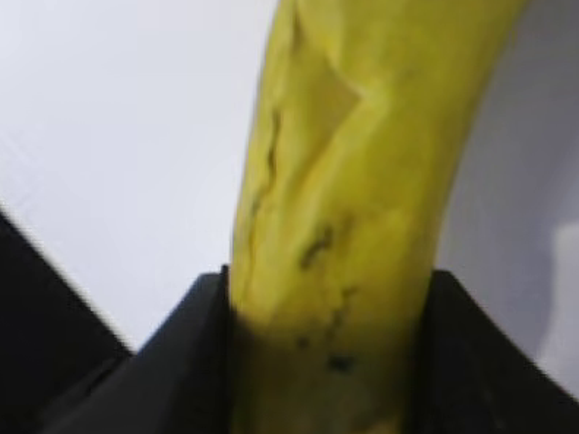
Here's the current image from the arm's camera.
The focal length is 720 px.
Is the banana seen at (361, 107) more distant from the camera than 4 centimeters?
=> Yes.
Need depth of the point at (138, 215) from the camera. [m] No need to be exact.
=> 0.18 meters.
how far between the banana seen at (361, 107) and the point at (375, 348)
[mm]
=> 32 millimeters.
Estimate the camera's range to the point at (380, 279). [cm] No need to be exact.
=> 9 centimeters.
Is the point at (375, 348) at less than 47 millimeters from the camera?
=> No.
